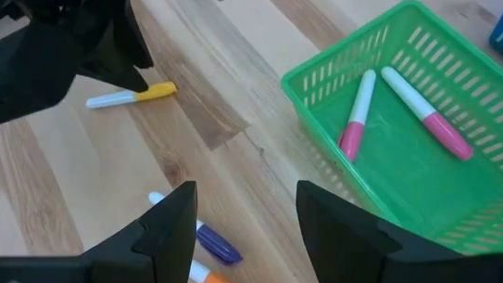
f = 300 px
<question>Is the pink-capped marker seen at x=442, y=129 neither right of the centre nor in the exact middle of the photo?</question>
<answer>No</answer>
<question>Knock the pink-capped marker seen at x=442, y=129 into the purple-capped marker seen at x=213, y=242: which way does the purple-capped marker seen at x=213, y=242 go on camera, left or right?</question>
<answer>Left</answer>
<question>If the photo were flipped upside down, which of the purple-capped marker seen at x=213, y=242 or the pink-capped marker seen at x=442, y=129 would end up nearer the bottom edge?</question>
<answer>The pink-capped marker</answer>
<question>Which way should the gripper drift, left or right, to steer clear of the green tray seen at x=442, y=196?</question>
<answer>Left</answer>
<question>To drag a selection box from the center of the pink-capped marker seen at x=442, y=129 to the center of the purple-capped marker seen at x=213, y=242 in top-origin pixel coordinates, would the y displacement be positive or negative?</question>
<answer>Positive</answer>
